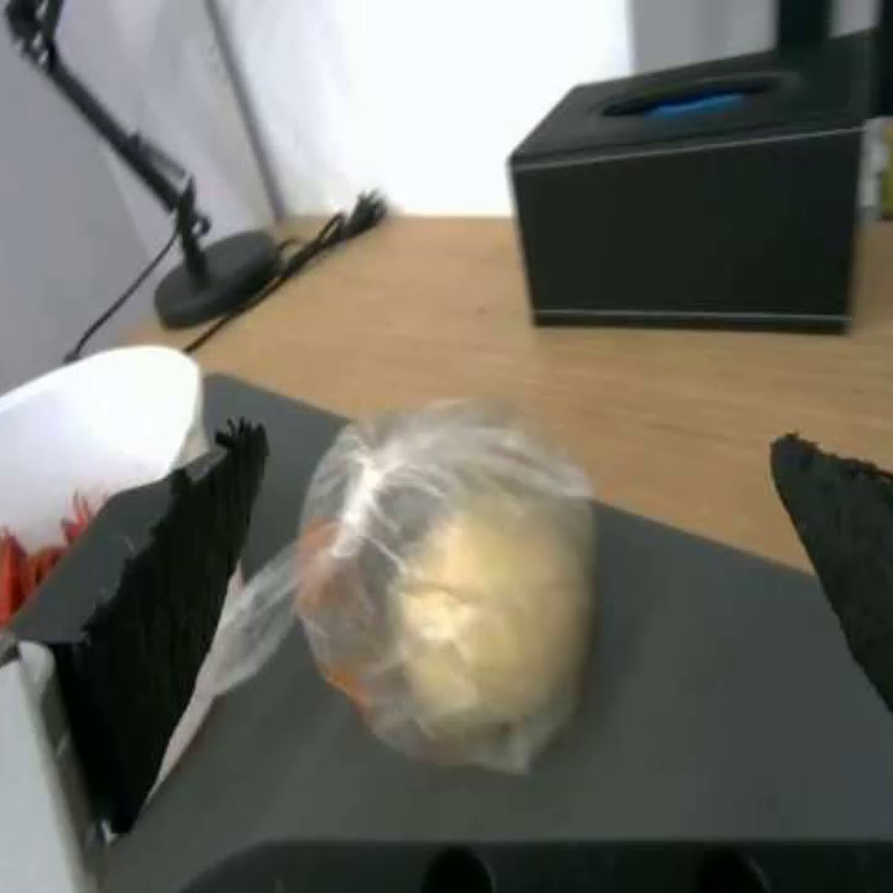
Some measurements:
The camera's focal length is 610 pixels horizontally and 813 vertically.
I'd like to know which is nearer the camera: the baggie at pixel x=453, y=595 or the bowl at pixel x=31, y=497. Reply in plain English.
the baggie

Before I go further, how long is the black box at pixel x=695, y=230? Round it. Reply in plain English.
close to 8 inches

Based on this photo, what's the distance between the baggie at pixel x=453, y=595 and the black box at pixel x=695, y=230? Round it. Reply in plain English.
Roughly 9 inches.

